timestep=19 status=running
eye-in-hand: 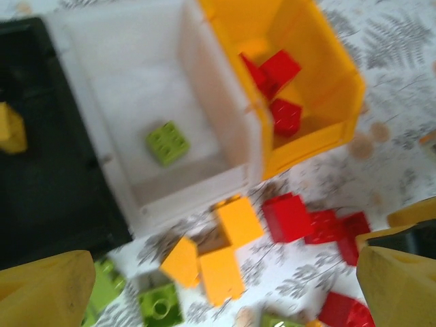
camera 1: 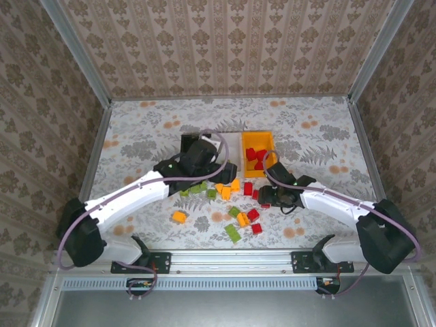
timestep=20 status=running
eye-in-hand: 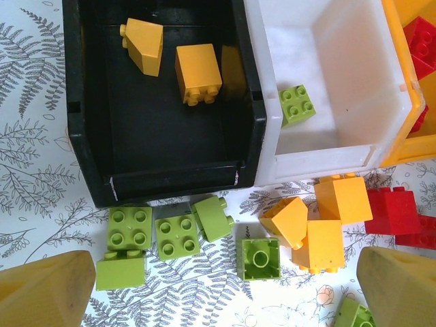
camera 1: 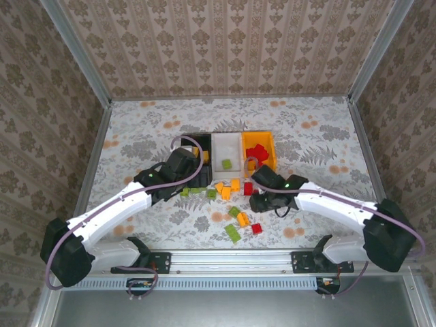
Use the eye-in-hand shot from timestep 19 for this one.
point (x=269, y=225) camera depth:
267 millimeters
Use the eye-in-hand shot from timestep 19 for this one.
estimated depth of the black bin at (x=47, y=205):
230 millimeters
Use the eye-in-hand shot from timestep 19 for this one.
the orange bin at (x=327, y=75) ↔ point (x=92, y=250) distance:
271 millimeters
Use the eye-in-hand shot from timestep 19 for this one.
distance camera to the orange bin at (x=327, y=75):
273 millimeters
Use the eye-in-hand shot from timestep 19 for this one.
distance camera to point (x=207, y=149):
277 millimeters
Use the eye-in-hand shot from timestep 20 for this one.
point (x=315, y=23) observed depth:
285 millimeters
